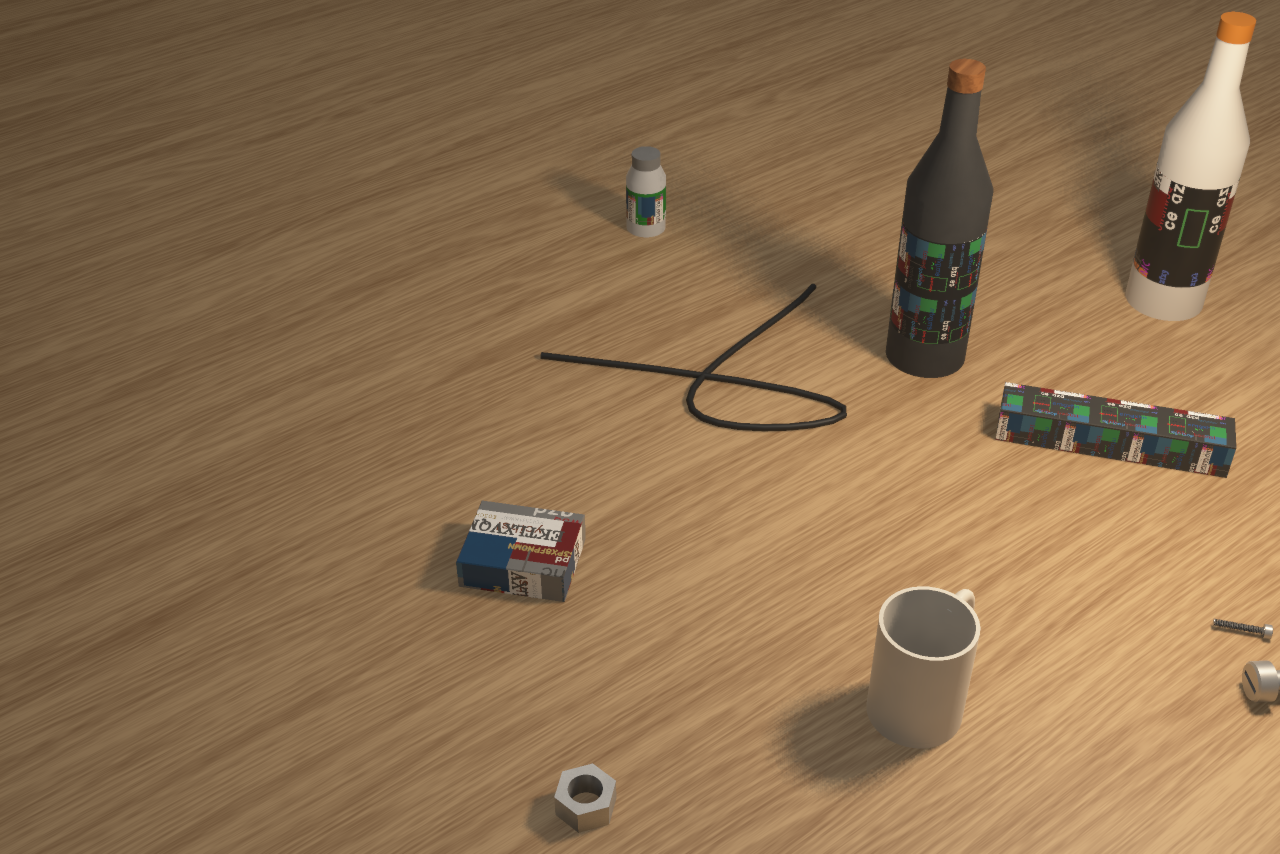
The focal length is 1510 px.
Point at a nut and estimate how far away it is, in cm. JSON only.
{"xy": [585, 784], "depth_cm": 106.2}
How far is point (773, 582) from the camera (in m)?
1.226
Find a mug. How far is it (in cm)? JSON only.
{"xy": [916, 683], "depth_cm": 105.4}
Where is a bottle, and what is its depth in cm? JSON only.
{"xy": [942, 238], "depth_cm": 133.4}
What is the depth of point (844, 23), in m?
2.026
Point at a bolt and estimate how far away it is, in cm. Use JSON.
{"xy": [1248, 628], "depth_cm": 117.7}
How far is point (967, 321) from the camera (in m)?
1.407
